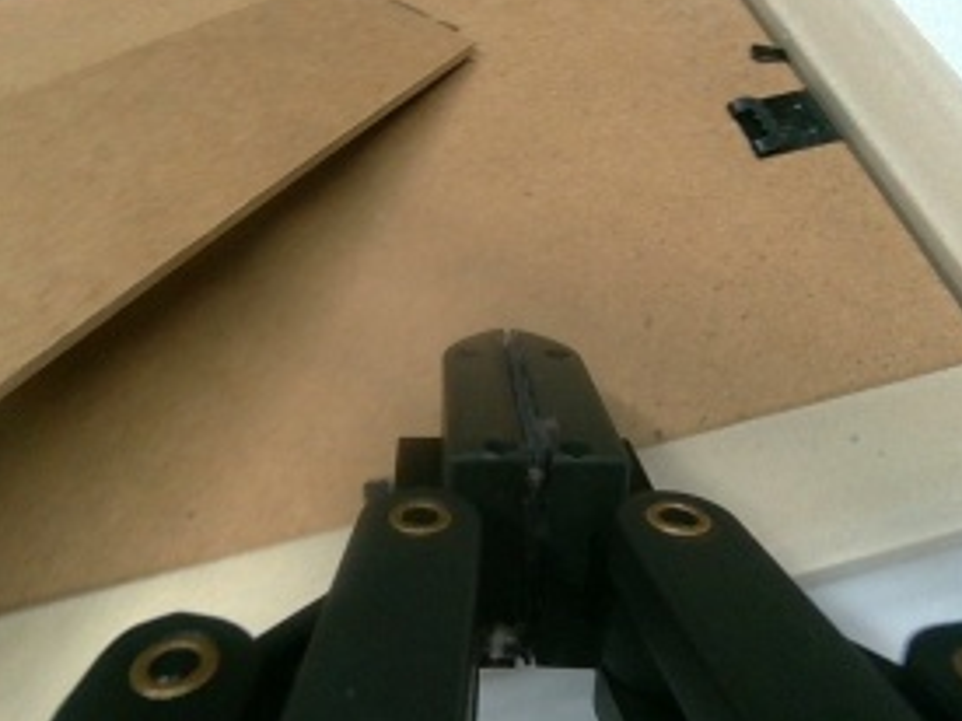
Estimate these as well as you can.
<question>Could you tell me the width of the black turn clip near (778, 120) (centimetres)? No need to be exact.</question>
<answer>2</answer>
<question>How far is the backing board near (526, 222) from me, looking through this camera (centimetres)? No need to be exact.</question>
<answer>16</answer>
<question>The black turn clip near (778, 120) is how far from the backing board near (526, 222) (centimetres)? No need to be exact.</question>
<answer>6</answer>
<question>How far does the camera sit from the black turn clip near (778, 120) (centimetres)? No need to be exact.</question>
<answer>17</answer>
